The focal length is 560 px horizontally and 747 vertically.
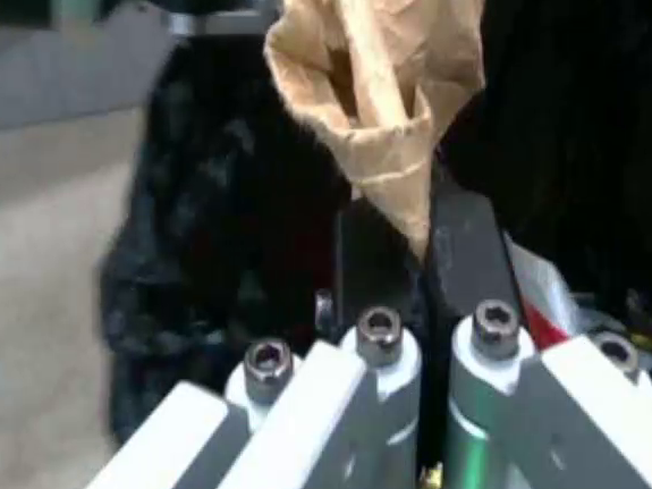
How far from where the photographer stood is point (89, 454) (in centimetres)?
52.8

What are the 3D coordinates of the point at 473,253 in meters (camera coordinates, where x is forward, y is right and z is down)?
(0.110, 0.030, 0.001)

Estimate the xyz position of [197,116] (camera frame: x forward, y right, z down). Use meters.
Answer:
(0.218, -0.050, -0.038)

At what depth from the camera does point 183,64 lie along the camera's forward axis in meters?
0.214

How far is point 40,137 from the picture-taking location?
76.4cm

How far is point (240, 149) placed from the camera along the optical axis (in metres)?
0.226

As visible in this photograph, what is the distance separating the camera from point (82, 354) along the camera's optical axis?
0.585 m

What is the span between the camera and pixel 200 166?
0.720 ft

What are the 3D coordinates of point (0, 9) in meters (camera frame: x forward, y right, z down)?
(0.188, -0.111, -0.060)

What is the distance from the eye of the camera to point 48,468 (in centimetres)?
52.4

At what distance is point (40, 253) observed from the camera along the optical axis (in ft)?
2.156

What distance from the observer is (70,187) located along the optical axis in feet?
2.335
